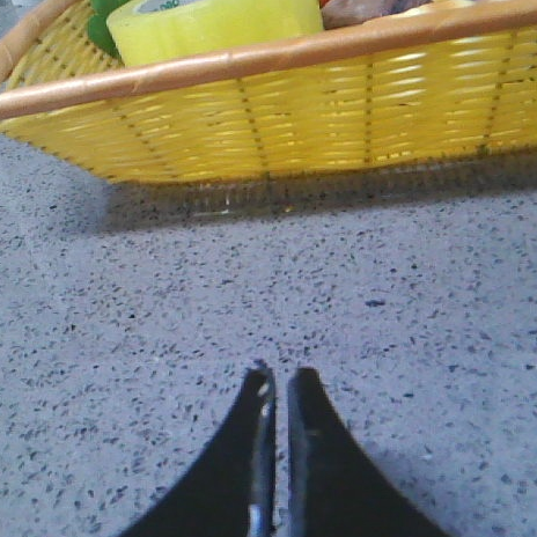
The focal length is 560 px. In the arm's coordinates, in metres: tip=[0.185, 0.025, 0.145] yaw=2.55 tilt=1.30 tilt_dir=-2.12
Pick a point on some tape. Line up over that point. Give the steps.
Tape: at (213, 17)
Going straight down, the gripper lands at: (302, 501)
Gap right in the picture ≈ -0.018 m
Gap up in the picture ≈ 0.202 m
Picture right, in the arm's axes = (cos(yaw), sin(yaw)) = (cos(2.55), sin(2.55)) = (-0.830, 0.558)
Picture up, in the arm's axes = (-sin(yaw), cos(yaw)) = (-0.558, -0.830)
Move = gap right · picture right + gap up · picture up = -0.018 · (-0.830, 0.558) + 0.202 · (-0.558, -0.830) = (-0.098, -0.178) m
Target = tip + move = (0.185, 0.025) + (-0.098, -0.178) = (0.087, -0.153) m
Distance to move = √((-0.098)² + (-0.178)²) = 0.203 m
Already lined up (within 0.02 m)? 0.203 ≥ 0.02, so no
